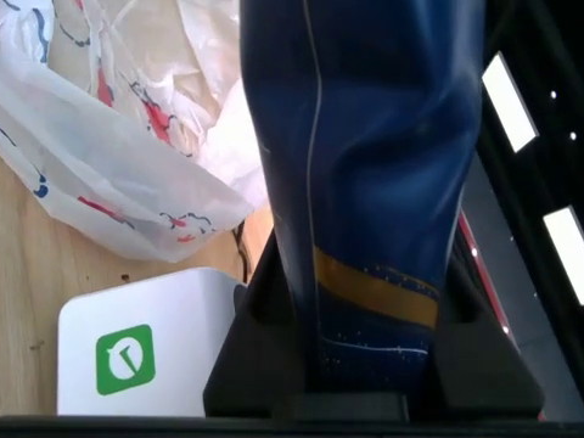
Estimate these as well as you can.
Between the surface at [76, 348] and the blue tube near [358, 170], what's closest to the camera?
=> blue tube near [358, 170]
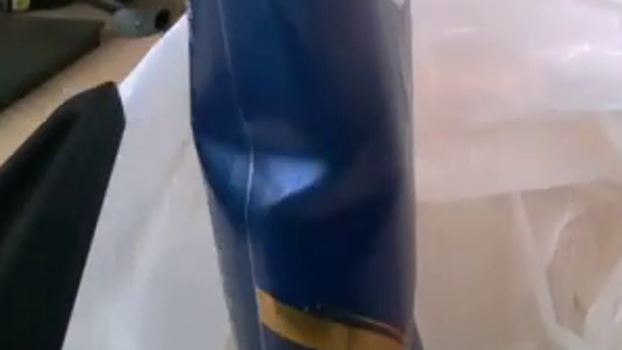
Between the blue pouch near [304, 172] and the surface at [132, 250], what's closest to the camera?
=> blue pouch near [304, 172]
